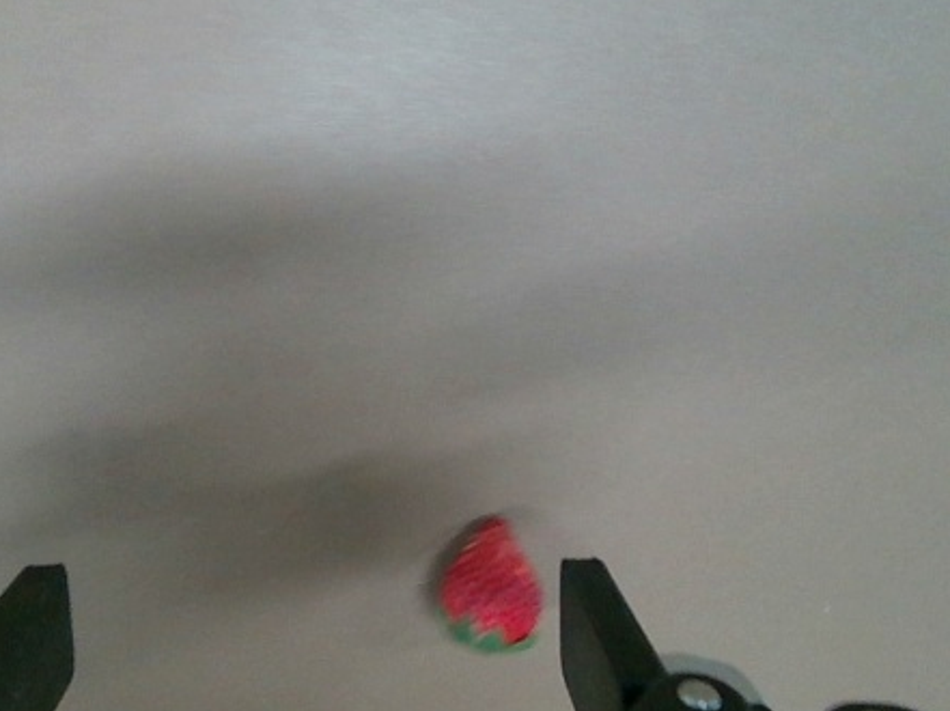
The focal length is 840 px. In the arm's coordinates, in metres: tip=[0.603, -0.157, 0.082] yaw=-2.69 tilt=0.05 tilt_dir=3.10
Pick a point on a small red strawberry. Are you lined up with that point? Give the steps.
Small red strawberry: pixel (487, 591)
Where the gripper would land: (320, 432)
Error right in the picture ≈ 0.047 m
Error up in the picture ≈ -0.043 m
Picture right, in the arm's axes = (cos(yaw), sin(yaw)) = (cos(-2.69), sin(-2.69)) = (-0.900, -0.436)
Picture up, in the arm's axes = (-sin(yaw), cos(yaw)) = (0.436, -0.900)
Move = error right * picture right + error up * picture up = 0.047 * (-0.900, -0.436) + (-0.043) * (0.436, -0.900) = (-0.061, 0.018) m
Target = tip + move = (0.603, -0.157) + (-0.061, 0.018) = (0.542, -0.139) m
Length of the move = sqrt((-0.061)^2 + 0.018^2) = 0.064 m
Lined up (within 0.02 m)? 0.064 >= 0.02, so no
